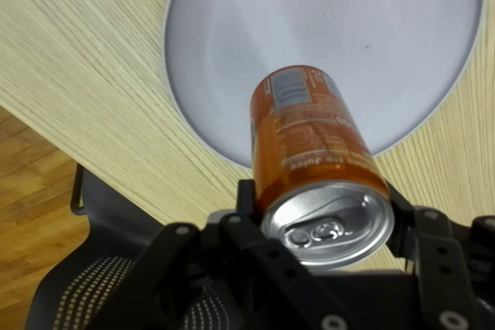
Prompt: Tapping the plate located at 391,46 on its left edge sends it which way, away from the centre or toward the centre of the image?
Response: away from the centre

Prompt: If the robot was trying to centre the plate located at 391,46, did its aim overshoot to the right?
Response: no

